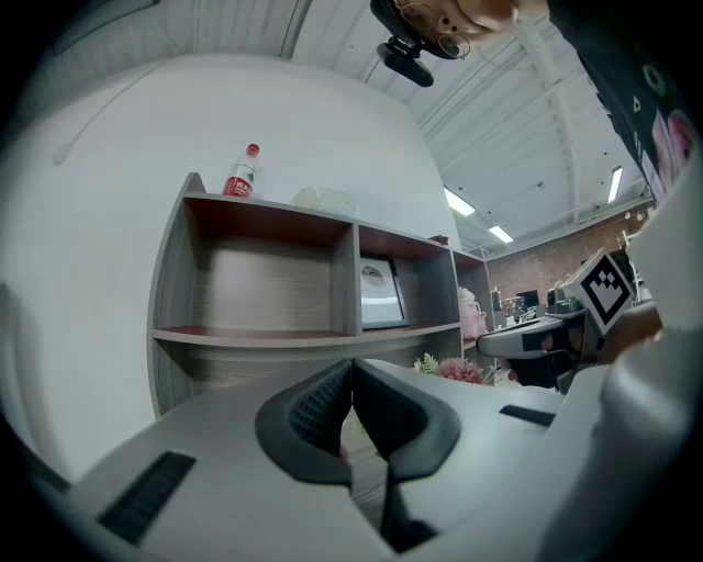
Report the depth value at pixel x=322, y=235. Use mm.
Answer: 358 mm.
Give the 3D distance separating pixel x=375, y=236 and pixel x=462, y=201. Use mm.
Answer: 2582 mm.
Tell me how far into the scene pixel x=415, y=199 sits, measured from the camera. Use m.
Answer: 0.675 m.
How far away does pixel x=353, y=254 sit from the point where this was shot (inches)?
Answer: 12.6 in.
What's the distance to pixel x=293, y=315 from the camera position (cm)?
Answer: 36.0 cm.
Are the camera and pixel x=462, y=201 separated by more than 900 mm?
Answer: Yes.
